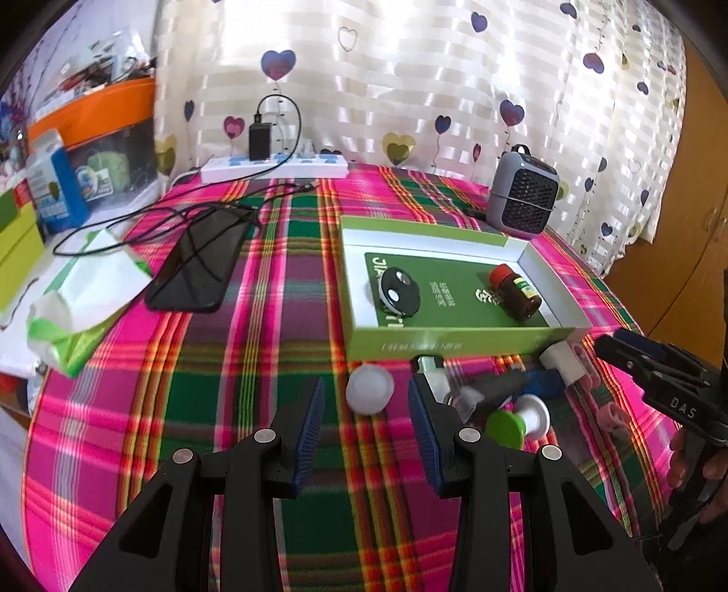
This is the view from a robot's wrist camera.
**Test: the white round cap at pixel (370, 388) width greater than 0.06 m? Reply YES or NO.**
NO

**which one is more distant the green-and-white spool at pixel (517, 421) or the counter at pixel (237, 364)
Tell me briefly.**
Farther: the counter

